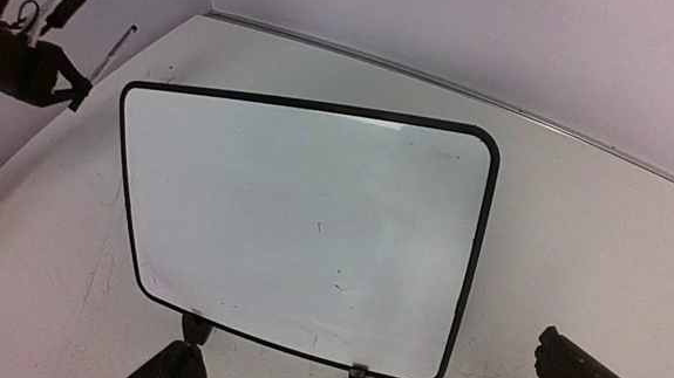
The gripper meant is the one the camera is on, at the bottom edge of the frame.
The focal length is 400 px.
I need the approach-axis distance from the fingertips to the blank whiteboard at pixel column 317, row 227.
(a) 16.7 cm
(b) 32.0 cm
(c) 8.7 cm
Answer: a
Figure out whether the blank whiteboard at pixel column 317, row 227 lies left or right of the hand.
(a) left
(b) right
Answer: a
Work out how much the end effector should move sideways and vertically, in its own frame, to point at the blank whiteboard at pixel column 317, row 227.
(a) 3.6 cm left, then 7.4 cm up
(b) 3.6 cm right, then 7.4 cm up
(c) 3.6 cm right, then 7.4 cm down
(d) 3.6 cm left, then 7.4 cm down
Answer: d
